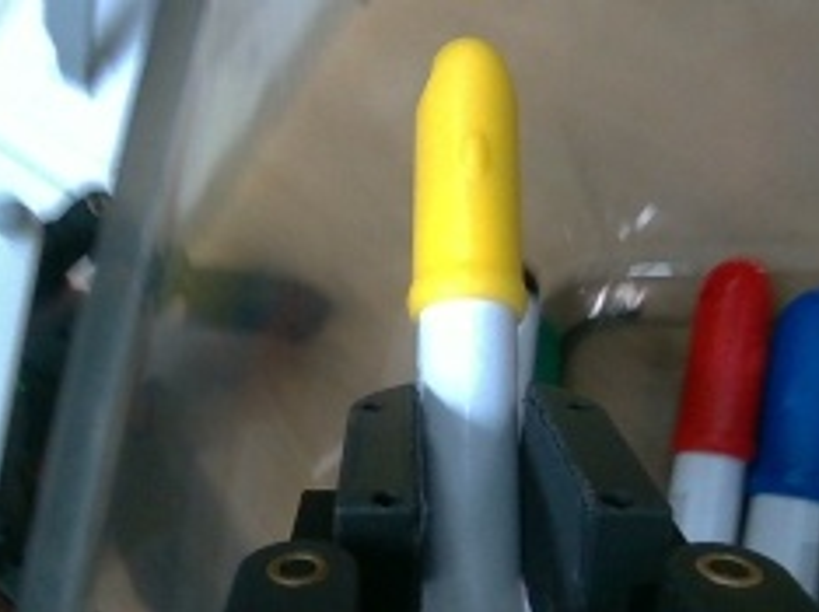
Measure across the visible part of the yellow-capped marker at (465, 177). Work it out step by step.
Actual size: about 1.6 cm
Opposite edges: (415, 179), (520, 176)
Size in the image = sqrt((520 - 415)^2 + (179 - 176)^2) = 105 px
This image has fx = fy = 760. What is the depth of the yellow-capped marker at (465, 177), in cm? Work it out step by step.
Depth = focal length * actual size / size in the image = 760 * 1.6 / 105 = 11.6 cm
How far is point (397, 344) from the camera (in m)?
0.226
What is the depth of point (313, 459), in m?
0.229
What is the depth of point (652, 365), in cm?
19.5
